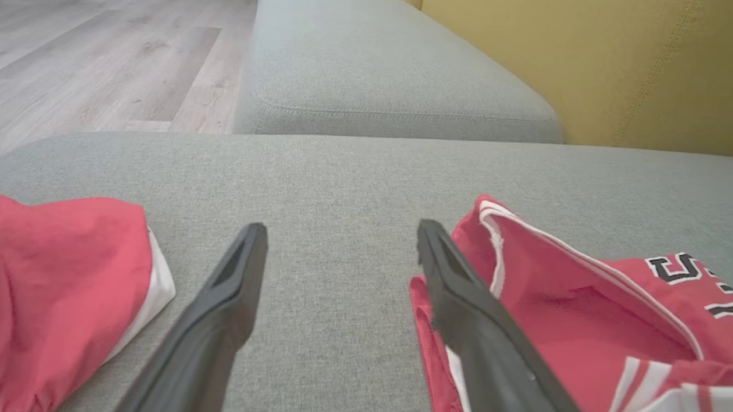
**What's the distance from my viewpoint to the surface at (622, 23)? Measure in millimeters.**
615

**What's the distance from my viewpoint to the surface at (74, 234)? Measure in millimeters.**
194

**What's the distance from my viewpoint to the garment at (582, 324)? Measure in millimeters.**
208

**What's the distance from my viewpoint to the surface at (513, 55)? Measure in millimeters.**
883

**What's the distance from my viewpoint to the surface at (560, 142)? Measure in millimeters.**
698

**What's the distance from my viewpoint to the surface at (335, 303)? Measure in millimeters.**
224

